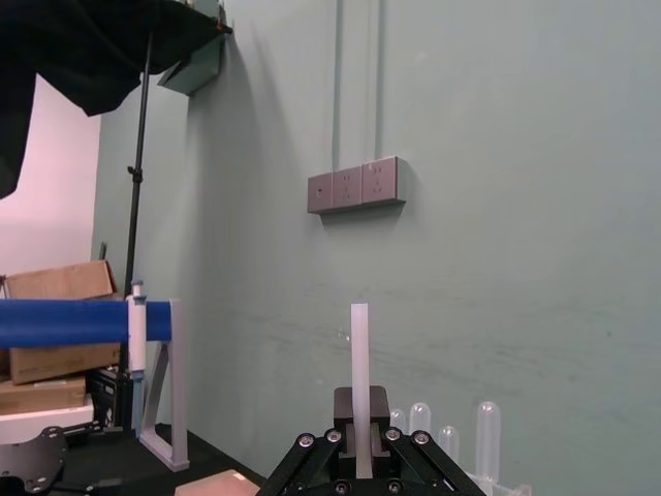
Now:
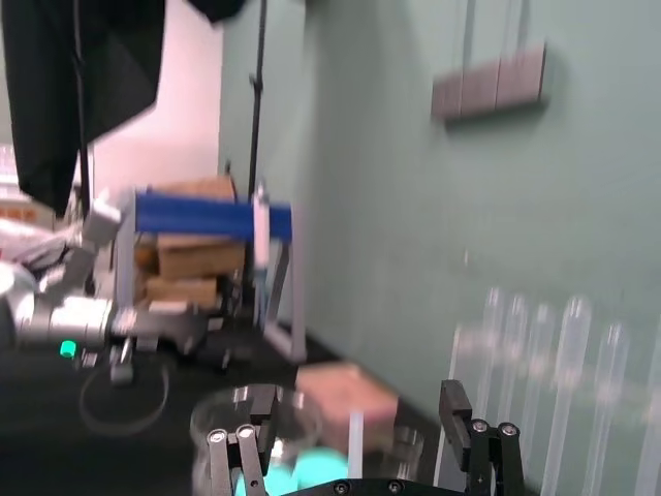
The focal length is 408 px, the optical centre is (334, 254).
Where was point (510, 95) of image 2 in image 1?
[372, 196]
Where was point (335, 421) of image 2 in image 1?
out of view
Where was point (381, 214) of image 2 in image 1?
[266, 300]
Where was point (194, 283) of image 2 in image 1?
[57, 383]
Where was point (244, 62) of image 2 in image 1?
[123, 145]
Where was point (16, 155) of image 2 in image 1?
out of view
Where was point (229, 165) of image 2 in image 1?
[105, 248]
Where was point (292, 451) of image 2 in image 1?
out of view
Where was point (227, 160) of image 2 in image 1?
[103, 243]
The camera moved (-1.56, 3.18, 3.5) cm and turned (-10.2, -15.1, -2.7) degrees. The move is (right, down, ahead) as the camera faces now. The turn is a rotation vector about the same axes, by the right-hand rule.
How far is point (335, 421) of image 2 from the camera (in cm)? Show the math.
In image 1: out of view, so can't triangulate
Estimated depth ≈ 45.3 cm
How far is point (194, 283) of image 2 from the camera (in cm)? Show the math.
In image 1: (57, 383)
Lens distortion: small
Without the rotation = (57, 383) rotated by (10.2, 15.1, 2.7) degrees = (196, 287)
Disparity in y = 287 − 283 = 4 px, too small to triangulate
Estimated depth ≈ 183.5 cm
